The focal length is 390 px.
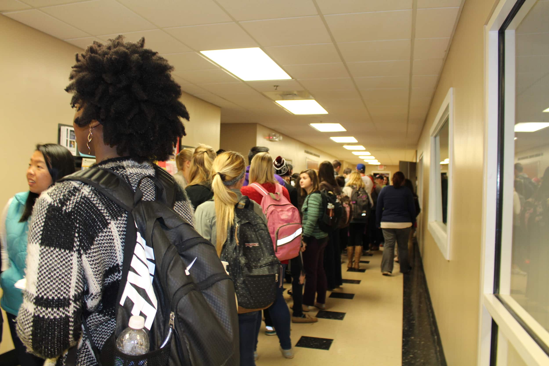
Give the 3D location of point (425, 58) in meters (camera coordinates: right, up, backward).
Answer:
(1.48, 1.22, -3.80)

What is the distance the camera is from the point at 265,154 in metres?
2.75

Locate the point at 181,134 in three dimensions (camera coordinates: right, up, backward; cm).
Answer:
(-26, 14, -110)

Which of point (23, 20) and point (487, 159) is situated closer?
point (487, 159)

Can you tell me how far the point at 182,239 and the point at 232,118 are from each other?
720 cm

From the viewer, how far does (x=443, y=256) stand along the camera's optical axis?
3107 millimetres

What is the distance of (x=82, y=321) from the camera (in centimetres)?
83

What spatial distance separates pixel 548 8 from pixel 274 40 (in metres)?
2.57

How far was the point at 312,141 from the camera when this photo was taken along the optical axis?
38.9 feet

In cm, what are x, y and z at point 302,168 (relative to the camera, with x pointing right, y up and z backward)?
(89, 47, -1239)

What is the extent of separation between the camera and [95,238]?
81 cm

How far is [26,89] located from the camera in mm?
3168

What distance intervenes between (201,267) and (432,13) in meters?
2.69

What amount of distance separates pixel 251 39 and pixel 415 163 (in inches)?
312

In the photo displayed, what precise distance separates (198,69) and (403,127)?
218 inches

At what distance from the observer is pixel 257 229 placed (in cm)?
200

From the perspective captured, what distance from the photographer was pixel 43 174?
2.18 metres

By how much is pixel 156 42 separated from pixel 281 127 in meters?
5.69

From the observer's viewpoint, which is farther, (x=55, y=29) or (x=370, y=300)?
(x=370, y=300)

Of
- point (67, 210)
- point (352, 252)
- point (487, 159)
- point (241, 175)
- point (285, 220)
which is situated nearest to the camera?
point (67, 210)

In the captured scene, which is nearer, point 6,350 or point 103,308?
point 103,308

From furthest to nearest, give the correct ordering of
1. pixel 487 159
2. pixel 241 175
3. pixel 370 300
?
pixel 370 300, pixel 241 175, pixel 487 159

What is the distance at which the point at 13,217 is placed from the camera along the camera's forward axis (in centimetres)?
201
